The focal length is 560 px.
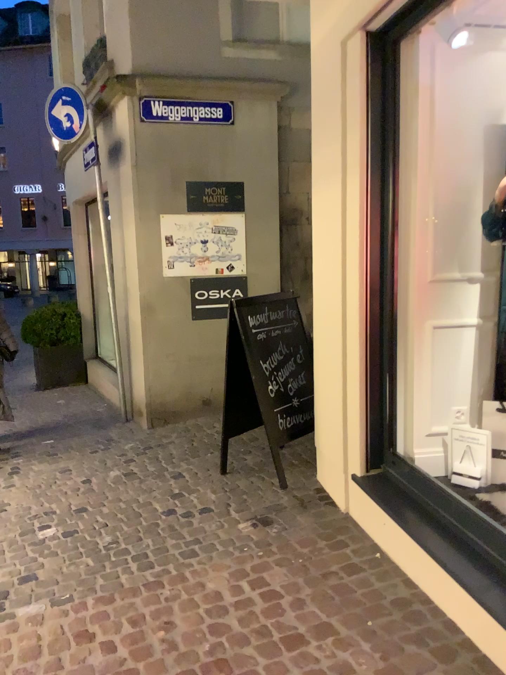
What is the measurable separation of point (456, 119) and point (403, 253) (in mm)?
691

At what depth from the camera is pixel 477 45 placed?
2674 millimetres

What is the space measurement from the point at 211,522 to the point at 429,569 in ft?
4.28

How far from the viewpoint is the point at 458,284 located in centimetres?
284

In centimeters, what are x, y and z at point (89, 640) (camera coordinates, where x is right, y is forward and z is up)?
(-64, 219, -122)

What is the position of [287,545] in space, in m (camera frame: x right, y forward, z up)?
(0.18, 2.81, -1.09)

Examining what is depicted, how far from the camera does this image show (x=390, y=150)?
2.75 meters

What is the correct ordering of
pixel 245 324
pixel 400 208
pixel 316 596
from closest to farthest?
pixel 316 596 → pixel 400 208 → pixel 245 324

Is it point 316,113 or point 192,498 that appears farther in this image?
point 192,498

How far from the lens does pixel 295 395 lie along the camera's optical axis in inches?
150

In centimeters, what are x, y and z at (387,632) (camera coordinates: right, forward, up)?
(51, 208, -113)

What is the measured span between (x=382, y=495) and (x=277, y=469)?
91 centimetres

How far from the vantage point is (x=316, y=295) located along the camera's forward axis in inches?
123

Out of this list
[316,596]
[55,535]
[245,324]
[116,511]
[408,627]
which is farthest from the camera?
[245,324]

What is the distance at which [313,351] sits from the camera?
3.25 m

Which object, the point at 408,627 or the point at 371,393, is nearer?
the point at 408,627

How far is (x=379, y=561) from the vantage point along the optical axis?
258 centimetres

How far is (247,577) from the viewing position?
2549mm

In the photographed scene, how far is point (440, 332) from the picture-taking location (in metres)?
2.86

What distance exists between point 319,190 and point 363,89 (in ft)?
1.73

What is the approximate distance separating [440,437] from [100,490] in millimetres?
2225

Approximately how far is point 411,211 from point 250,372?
1.42 metres

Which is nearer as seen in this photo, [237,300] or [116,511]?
[116,511]
